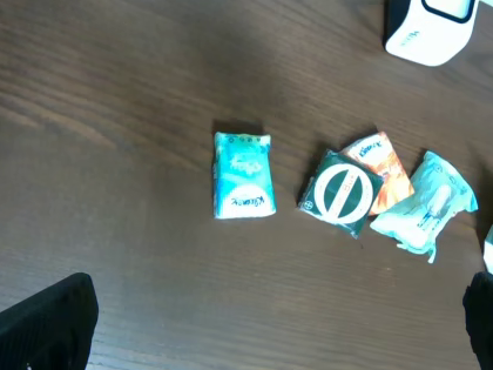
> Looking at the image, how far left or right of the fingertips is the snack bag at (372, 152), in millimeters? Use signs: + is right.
+96
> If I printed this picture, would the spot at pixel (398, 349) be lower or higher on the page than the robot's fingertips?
lower
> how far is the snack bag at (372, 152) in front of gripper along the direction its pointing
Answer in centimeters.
28.3
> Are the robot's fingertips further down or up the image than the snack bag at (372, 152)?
down
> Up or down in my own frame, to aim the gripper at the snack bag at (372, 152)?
down
